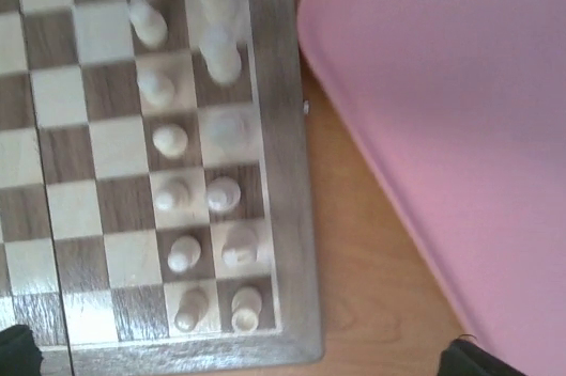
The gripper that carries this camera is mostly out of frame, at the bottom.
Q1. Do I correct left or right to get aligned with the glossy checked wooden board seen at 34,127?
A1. Confirmed: left.

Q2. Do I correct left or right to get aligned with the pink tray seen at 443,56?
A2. Confirmed: right.

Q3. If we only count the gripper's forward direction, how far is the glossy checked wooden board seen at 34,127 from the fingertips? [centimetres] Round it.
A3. Approximately 15cm.

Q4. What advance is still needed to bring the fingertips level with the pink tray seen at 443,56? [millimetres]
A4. 179mm or so.

